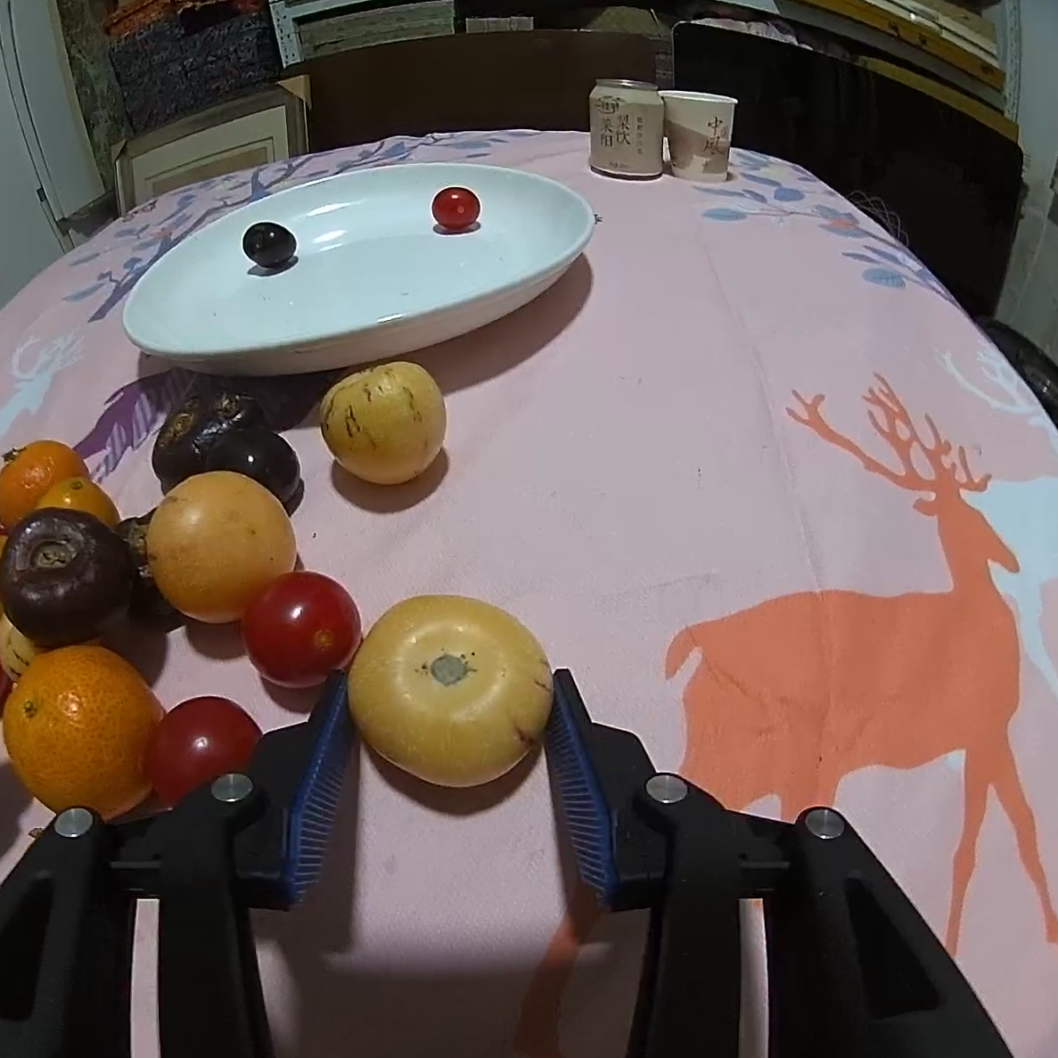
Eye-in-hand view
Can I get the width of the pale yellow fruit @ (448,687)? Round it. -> 4 cm
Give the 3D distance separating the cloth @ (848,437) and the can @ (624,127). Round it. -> 35 cm
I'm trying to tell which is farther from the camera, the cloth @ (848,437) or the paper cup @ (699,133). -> the paper cup
